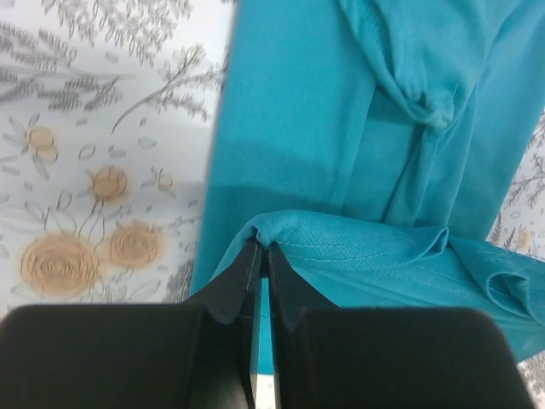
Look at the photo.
the spot at (326, 84) camera depth: 19.7 cm.
straight-line distance the spot at (336, 169) to the spot at (136, 160): 12.0 cm.
depth difference (the spot at (336, 169) farther than the spot at (251, 290)): 12.5 cm.
depth reading for the spot at (136, 160): 18.3 cm.
the spot at (270, 53) to the spot at (318, 91) dist: 3.5 cm.
the spot at (318, 91) distance to camera: 19.7 cm.
